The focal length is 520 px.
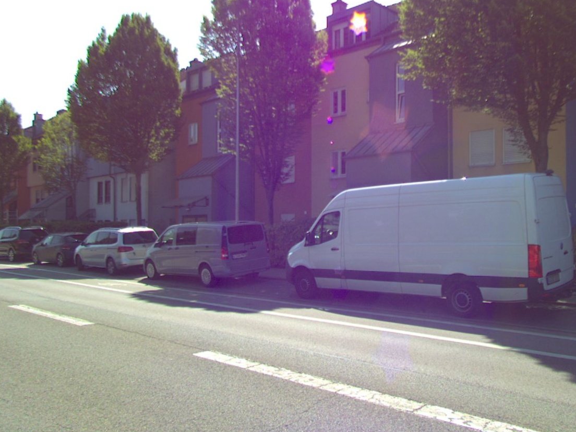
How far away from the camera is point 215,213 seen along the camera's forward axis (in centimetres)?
2517

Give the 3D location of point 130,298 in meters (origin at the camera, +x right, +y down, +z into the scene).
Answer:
(-3.62, 1.87, 12.43)

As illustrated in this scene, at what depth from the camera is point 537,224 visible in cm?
863

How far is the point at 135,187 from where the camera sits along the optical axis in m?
34.1

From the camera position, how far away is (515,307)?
1030cm

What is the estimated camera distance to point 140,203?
95.6ft

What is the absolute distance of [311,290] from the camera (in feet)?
41.7

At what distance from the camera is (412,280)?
10.5 m

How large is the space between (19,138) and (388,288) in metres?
39.4

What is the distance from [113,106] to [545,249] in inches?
895

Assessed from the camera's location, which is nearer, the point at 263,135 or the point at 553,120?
the point at 553,120

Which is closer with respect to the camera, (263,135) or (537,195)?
(537,195)

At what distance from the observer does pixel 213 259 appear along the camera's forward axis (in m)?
15.6

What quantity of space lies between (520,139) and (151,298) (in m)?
12.7

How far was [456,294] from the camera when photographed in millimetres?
9900

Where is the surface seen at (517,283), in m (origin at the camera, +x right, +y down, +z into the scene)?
(4.05, 1.15, 8.87)

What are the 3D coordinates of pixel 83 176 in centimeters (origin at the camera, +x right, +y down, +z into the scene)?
(-1286, -241, 3412)

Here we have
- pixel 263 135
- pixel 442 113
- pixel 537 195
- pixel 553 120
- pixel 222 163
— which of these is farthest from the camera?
pixel 222 163

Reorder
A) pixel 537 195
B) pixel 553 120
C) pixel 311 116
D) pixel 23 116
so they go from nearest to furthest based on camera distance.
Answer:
pixel 537 195 < pixel 553 120 < pixel 311 116 < pixel 23 116

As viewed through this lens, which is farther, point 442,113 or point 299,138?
point 299,138

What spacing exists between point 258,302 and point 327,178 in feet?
38.7

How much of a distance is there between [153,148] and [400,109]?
1480cm

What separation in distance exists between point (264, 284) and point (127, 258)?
622 cm
